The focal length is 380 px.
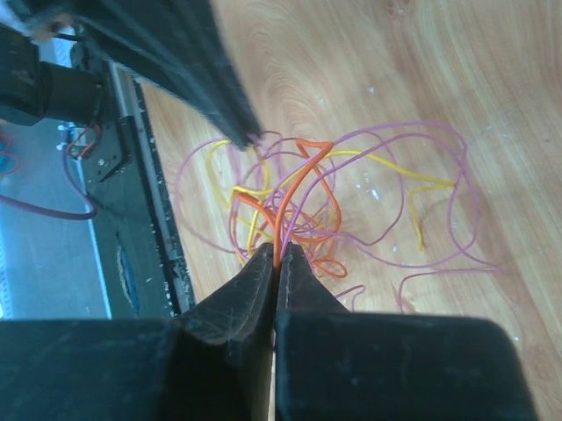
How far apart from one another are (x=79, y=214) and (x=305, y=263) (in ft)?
1.517

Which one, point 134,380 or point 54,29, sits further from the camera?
point 54,29

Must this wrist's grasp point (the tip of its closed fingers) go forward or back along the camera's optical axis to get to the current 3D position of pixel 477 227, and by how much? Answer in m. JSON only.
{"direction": "forward", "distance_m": 0.062}

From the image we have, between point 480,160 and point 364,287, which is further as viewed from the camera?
point 364,287

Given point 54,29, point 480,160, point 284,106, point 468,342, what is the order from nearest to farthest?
point 468,342 → point 54,29 → point 480,160 → point 284,106

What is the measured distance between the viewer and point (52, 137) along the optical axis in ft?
1.851

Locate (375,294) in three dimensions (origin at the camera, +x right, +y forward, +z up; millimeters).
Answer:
(64, 252, -56)

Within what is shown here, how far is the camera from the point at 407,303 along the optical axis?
0.238 m

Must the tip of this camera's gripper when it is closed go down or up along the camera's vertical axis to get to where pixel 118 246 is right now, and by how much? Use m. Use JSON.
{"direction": "down", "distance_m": 0.025}

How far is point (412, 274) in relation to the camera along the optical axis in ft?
0.774

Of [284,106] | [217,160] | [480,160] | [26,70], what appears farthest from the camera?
[26,70]

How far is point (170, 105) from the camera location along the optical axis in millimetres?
393

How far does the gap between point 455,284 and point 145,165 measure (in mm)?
346

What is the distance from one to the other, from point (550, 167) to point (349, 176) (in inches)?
4.63

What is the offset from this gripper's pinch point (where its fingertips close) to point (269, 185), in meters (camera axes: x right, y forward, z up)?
(-0.008, 0.160, 0.038)

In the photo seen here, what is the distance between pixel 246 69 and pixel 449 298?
0.241 meters

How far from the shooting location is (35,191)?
0.608m

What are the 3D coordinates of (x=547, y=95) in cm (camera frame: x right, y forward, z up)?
(13.8, 19.0, 6.0)

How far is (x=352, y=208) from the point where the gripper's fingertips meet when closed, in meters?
0.125

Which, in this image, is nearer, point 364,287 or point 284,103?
point 364,287

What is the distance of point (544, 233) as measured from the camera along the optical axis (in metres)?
0.191

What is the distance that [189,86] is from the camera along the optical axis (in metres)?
0.151

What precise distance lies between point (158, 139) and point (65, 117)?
0.433 feet

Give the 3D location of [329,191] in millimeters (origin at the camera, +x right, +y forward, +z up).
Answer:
(35, 268, 13)

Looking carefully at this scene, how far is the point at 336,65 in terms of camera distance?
10.57 inches

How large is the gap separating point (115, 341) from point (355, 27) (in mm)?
273

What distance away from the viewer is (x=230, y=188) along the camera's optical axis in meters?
0.338
